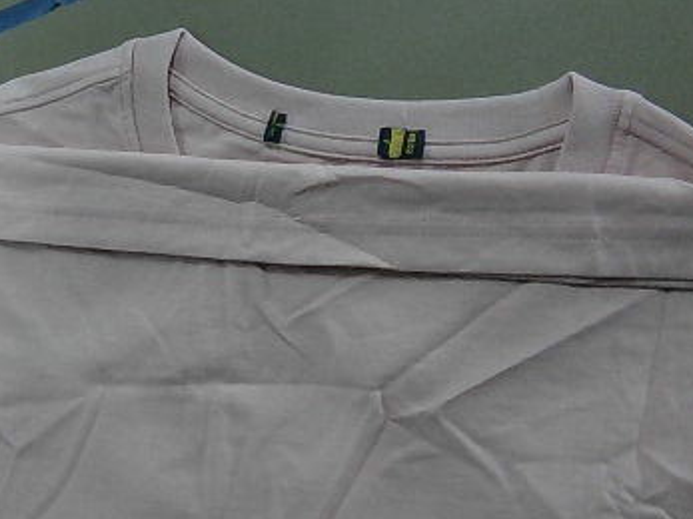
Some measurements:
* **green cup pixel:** No green cup visible
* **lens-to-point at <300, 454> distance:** 35.4 centimetres
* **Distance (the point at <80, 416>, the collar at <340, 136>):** 15.6 centimetres
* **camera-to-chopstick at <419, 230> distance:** Not found
